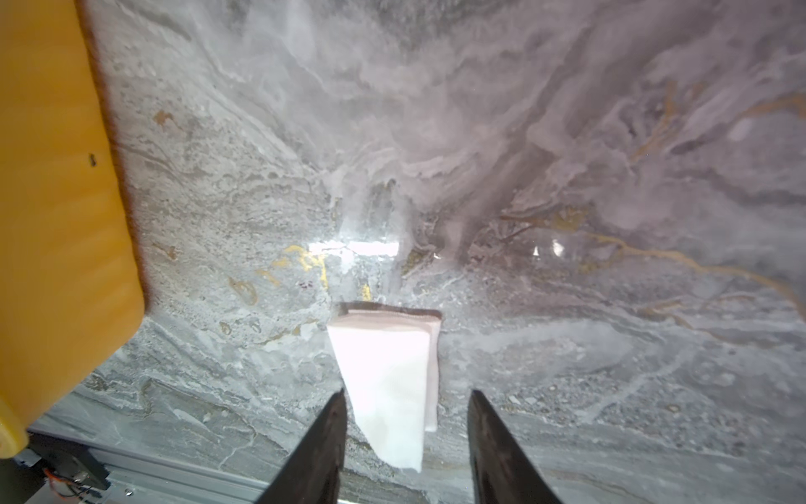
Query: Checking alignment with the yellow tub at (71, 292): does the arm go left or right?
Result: left
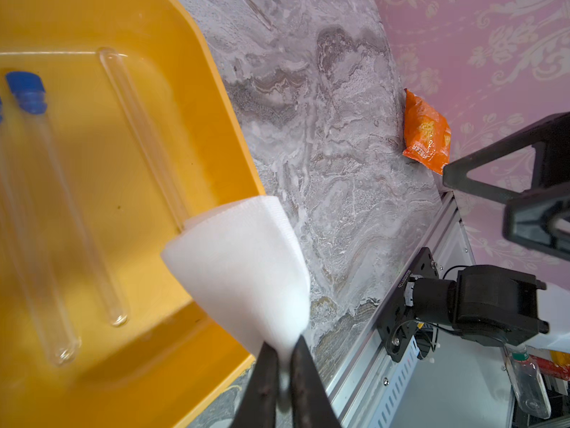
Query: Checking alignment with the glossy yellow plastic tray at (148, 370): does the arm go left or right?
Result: left
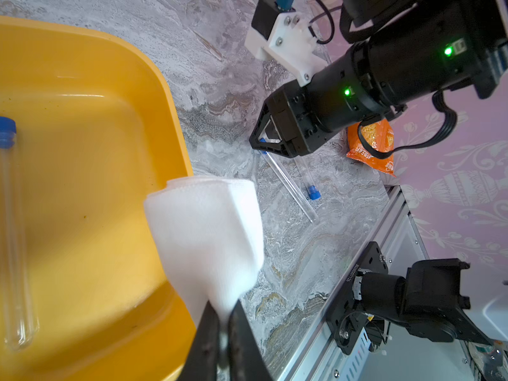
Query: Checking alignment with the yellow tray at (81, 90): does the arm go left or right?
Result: left
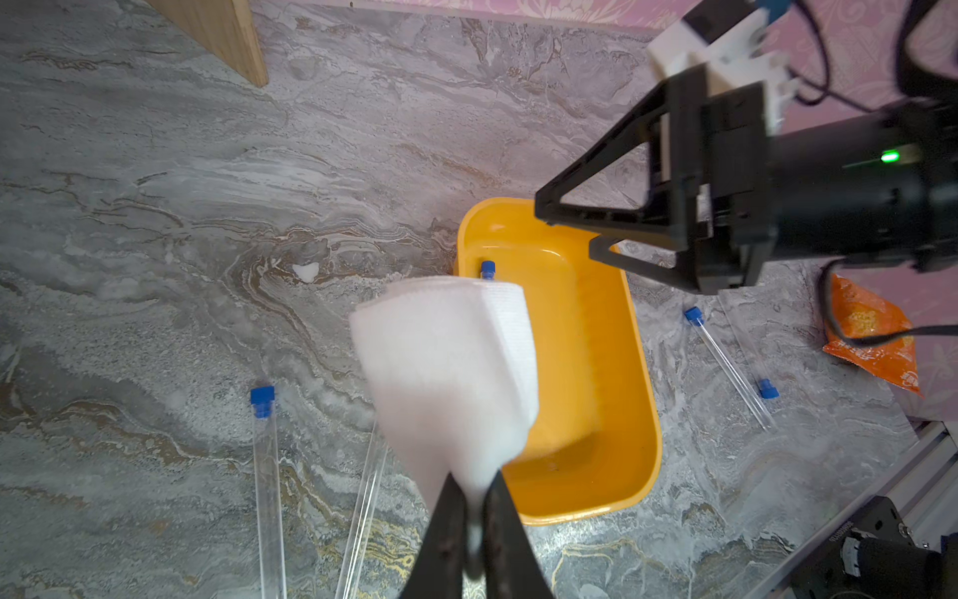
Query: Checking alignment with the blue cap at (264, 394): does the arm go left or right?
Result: left
